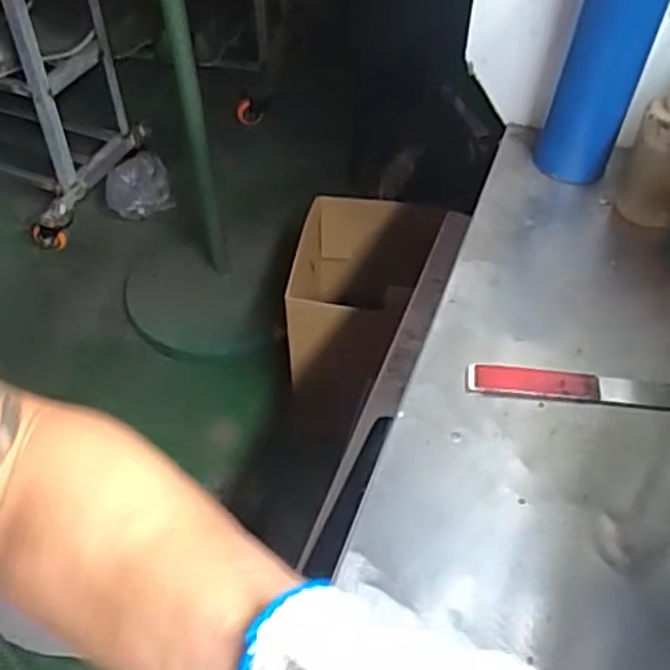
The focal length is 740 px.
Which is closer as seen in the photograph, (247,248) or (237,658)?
(237,658)

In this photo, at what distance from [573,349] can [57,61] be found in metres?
1.406

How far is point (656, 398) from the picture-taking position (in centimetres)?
51.5

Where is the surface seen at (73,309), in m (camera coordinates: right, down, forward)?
(-0.566, -0.055, 1.591)

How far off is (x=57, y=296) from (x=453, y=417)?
132.1cm

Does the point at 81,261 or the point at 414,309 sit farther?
the point at 81,261

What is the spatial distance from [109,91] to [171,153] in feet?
0.806

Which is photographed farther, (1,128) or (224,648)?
(1,128)

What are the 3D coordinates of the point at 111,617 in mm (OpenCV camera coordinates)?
(-85, 107, 278)

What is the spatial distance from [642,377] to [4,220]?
1692 mm

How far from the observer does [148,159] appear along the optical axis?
178.3 cm

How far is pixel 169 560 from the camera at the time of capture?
27.3cm

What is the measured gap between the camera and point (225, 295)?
1508 mm

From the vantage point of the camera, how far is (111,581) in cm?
28.1

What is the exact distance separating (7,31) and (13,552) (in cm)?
143.1

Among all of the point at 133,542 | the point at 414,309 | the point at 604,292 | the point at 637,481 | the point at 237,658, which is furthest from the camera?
the point at 414,309

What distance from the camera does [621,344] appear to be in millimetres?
546

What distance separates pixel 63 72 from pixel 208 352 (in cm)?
69.3

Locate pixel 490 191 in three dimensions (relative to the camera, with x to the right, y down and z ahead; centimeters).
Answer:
(13.8, -12.7, 66.4)

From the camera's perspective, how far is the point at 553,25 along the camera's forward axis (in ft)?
2.189

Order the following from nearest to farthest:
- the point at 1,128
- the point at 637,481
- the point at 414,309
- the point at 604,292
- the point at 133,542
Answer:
the point at 133,542 < the point at 637,481 < the point at 604,292 < the point at 414,309 < the point at 1,128

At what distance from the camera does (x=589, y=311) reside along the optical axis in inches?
22.52

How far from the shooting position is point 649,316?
0.567m
